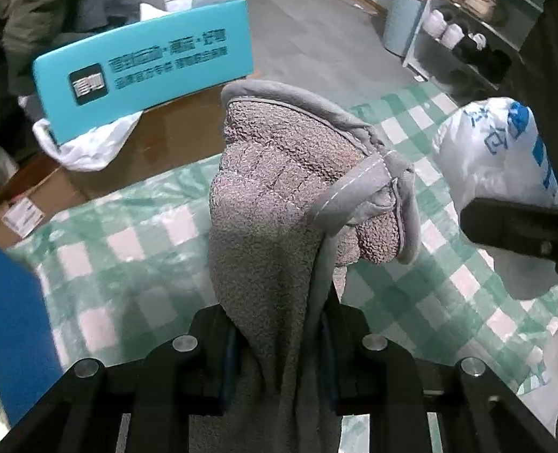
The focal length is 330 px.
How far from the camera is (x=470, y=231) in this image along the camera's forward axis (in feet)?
0.372

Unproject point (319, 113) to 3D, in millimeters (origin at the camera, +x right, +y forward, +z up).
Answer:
(13, 99, 35)

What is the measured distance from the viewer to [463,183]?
4.54 inches

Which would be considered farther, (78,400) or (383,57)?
(383,57)

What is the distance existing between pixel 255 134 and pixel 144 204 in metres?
0.243

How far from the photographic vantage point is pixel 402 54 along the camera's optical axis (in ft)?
3.769

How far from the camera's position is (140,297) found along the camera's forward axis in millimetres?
275

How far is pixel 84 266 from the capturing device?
0.882ft

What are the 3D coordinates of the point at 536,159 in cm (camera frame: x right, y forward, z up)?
(9.5, 9.2, 2.2)

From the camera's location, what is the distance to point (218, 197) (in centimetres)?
10.0

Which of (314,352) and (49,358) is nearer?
(314,352)

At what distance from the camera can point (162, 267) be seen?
29.4 cm

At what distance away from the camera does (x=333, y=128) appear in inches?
3.89

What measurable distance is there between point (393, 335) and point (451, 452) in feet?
0.854

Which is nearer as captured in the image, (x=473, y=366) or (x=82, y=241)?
(x=473, y=366)

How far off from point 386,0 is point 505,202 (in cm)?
170.6

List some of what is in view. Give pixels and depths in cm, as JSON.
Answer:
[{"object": "grey fleece garment", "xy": [272, 210], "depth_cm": 9.6}, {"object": "tabletop", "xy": [127, 242], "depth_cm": 29.4}, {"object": "open blue cardboard box", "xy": [4, 317], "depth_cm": 16.7}]

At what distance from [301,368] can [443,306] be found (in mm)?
285
